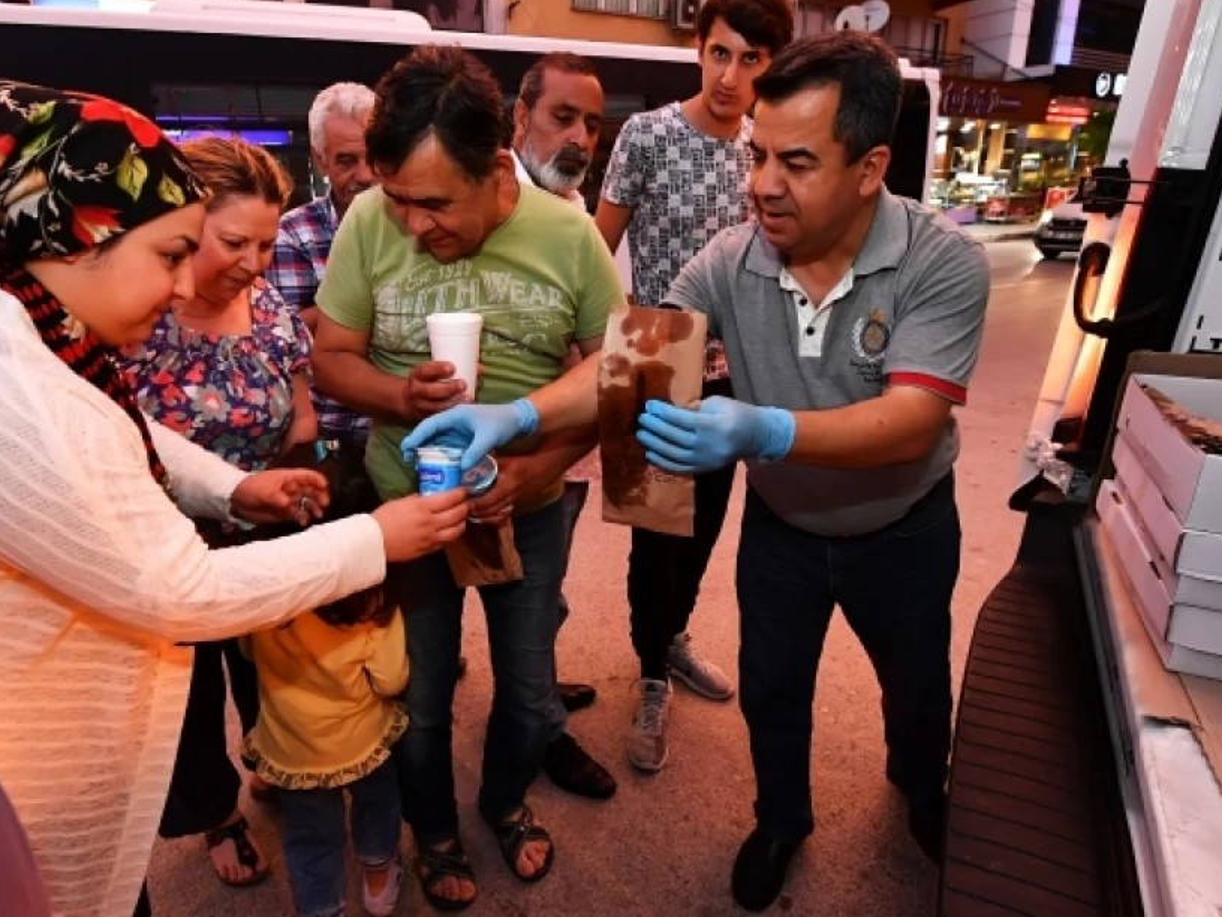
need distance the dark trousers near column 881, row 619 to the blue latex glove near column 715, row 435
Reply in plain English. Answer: Best guess: 0.69 m.
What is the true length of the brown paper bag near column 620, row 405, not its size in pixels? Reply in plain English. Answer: 0.38 m end to end.
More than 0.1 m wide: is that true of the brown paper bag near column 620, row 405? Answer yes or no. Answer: Yes
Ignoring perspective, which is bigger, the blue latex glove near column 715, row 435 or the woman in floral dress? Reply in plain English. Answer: Going with the woman in floral dress.
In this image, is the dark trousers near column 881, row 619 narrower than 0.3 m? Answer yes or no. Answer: No
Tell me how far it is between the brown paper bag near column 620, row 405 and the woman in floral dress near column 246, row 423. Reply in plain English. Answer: I get 0.83 m.
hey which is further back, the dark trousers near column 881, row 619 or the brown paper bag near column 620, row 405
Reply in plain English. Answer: Probably the dark trousers.
